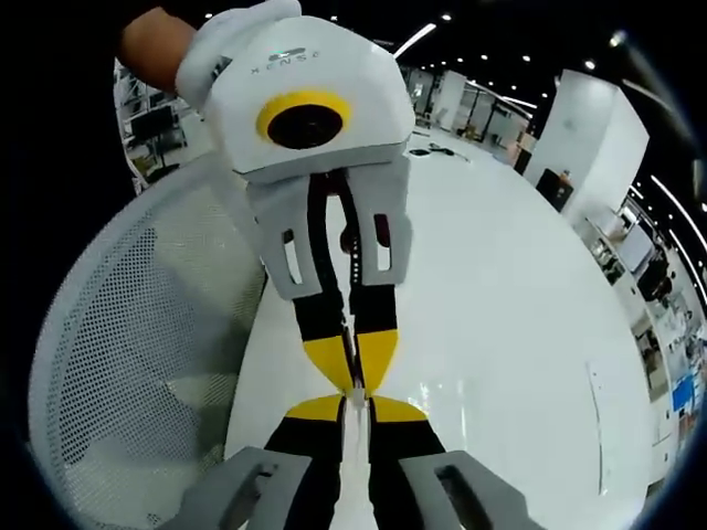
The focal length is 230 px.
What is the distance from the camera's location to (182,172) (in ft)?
0.57

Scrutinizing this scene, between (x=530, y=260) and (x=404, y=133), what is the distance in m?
0.54

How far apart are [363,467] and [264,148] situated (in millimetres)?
233

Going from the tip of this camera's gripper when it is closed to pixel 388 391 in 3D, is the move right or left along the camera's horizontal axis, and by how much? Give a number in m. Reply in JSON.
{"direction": "right", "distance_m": 0.022}

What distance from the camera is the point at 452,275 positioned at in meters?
0.34

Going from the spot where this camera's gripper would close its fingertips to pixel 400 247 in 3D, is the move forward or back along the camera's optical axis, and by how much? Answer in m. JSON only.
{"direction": "back", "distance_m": 0.022}

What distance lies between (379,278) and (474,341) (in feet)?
0.74

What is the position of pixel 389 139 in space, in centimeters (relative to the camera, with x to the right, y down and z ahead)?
(1.2, -4.9, 6.8)

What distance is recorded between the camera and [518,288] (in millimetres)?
356

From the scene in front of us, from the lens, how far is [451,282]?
32.8 centimetres

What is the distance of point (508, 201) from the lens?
2.167 ft

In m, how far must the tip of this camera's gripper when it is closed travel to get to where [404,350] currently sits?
0.13

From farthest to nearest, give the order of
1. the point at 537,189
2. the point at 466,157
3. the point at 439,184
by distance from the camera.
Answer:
the point at 537,189, the point at 466,157, the point at 439,184

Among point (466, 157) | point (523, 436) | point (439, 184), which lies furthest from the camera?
point (466, 157)

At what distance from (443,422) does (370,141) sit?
0.804 ft

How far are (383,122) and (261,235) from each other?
0.246 feet

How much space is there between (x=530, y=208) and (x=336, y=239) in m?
0.86

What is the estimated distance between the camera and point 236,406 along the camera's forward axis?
0.573 ft

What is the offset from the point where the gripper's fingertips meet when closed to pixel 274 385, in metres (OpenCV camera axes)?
(-0.087, 0.041, 0.069)

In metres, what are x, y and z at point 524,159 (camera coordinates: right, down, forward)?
(2.245, -1.650, 2.145)

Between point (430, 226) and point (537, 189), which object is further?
point (537, 189)

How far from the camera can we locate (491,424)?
0.645 ft

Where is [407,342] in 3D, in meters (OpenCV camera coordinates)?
(0.059, 0.066, 0.253)

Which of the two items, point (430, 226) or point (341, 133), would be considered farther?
point (430, 226)

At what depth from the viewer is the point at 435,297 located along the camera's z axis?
30.3cm

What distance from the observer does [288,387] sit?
199 mm
